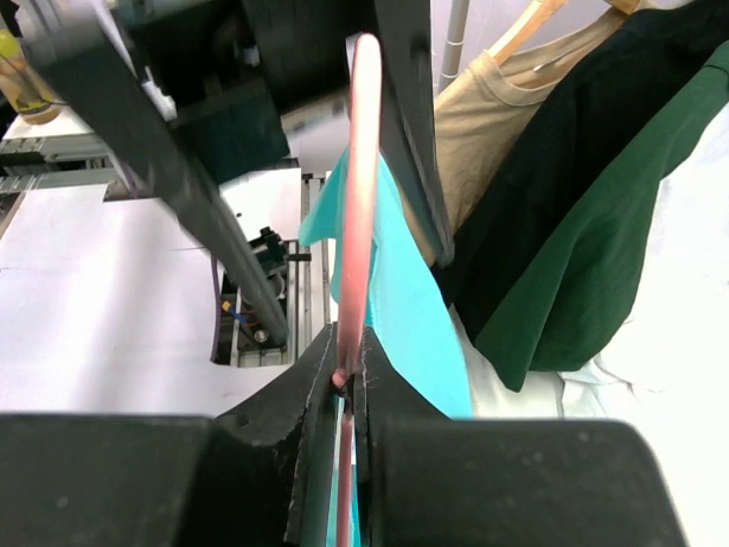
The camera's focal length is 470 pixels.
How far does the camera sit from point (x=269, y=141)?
20.3 centimeters or so.
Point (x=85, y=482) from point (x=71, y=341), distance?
It comes to 77.1 centimeters.
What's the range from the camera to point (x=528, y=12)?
Looks like 45.0 centimeters.
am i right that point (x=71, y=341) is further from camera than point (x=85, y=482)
yes
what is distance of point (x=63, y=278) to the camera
About 75.6 centimeters from the camera.
